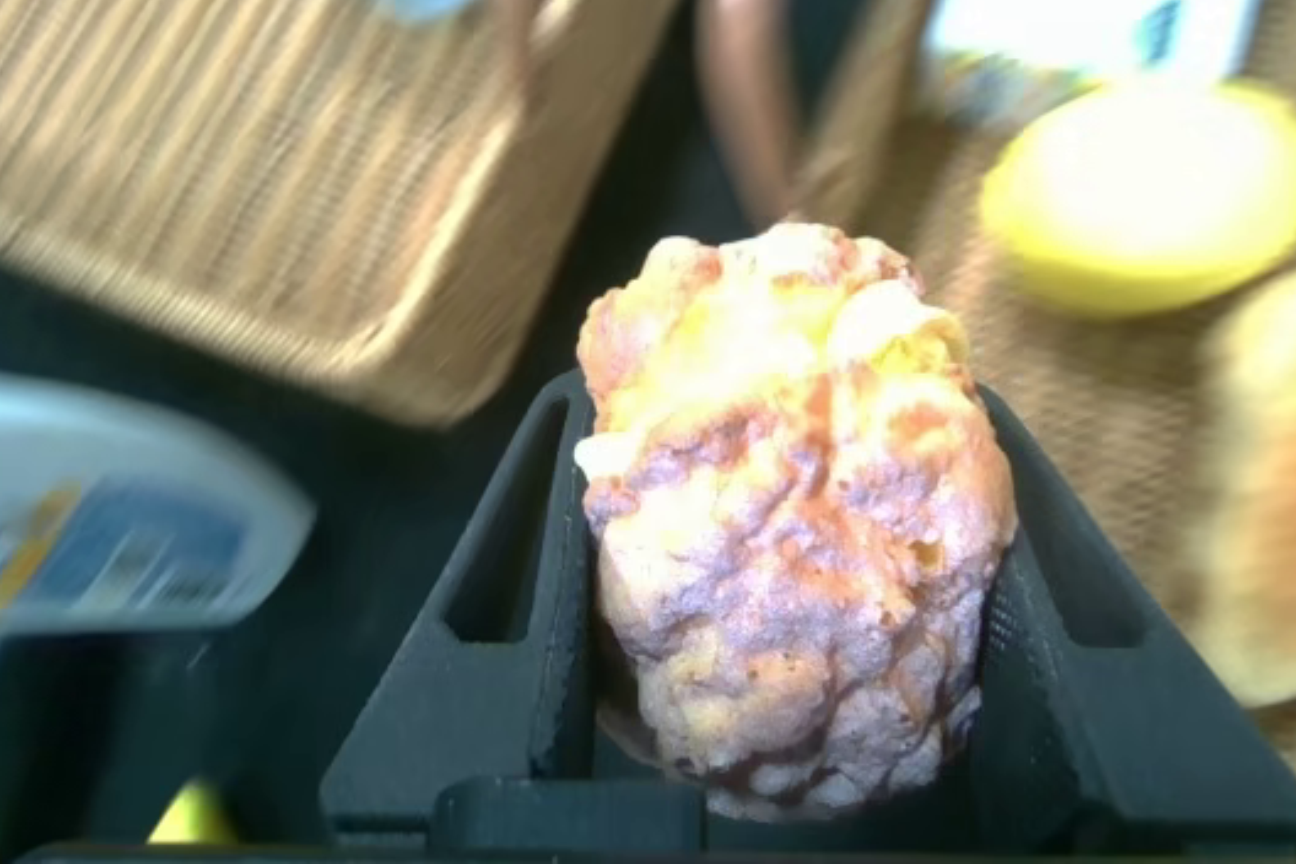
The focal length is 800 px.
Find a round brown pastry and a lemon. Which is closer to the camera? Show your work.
Round brown pastry: pixel (798, 499), depth ≈ 7.8 cm
Lemon: pixel (1154, 190), depth ≈ 20.0 cm
Comparison: 7.8 < 20.0
Closer to the camera: round brown pastry
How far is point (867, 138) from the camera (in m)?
0.230
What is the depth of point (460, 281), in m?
0.230
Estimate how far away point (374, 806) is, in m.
0.061
